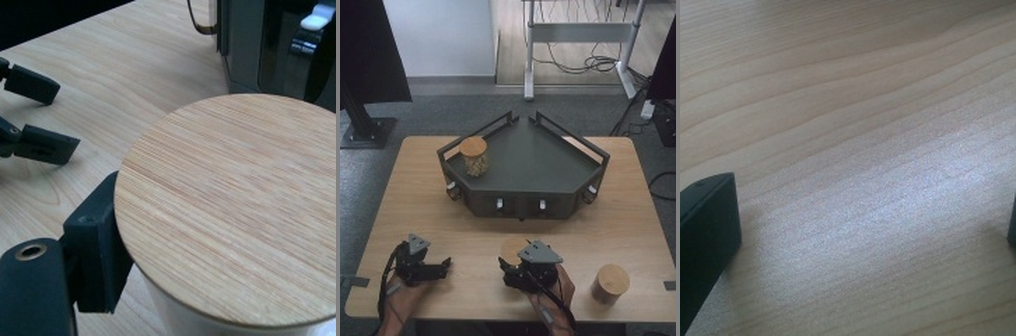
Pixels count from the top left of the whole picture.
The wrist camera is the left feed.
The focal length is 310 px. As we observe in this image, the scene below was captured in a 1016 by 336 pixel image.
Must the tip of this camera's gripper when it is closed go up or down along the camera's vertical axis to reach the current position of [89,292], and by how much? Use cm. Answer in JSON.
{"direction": "down", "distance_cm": 2.2}

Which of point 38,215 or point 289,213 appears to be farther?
point 38,215

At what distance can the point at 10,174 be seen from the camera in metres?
0.223

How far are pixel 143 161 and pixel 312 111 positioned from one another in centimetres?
5.2

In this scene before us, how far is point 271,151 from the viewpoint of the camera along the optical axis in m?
0.077

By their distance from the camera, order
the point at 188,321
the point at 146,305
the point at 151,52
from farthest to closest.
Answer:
the point at 151,52
the point at 146,305
the point at 188,321

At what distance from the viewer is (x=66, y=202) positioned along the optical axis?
199 millimetres

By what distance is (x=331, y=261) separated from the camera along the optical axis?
5.5 centimetres

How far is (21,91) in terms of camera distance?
0.878ft

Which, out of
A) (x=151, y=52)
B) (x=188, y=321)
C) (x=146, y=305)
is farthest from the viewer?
(x=151, y=52)

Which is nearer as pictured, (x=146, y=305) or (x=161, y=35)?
(x=146, y=305)

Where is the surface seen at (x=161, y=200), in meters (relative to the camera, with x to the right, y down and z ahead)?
(-0.001, 0.008, 0.071)

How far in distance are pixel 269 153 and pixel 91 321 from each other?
120mm

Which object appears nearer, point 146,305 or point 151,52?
point 146,305

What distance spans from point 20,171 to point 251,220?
0.651 ft

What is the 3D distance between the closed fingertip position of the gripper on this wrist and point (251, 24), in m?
0.126

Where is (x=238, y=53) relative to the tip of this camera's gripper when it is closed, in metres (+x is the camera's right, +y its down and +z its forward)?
(0.022, -0.086, 0.098)

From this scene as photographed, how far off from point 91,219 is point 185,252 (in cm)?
2.4

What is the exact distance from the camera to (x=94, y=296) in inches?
2.90

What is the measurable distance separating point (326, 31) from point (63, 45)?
0.303 metres

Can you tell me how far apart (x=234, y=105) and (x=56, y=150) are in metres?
0.148

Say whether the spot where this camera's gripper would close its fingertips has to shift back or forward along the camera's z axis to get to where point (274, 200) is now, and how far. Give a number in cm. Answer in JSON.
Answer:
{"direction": "back", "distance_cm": 4.3}

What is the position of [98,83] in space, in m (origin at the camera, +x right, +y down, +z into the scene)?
(-0.063, -0.079, 0.300)

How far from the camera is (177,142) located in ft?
0.276

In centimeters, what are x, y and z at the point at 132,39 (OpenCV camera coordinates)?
(-3.9, -14.7, 36.0)

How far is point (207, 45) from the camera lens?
33.4 cm

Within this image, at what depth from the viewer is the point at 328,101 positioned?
0.175 meters
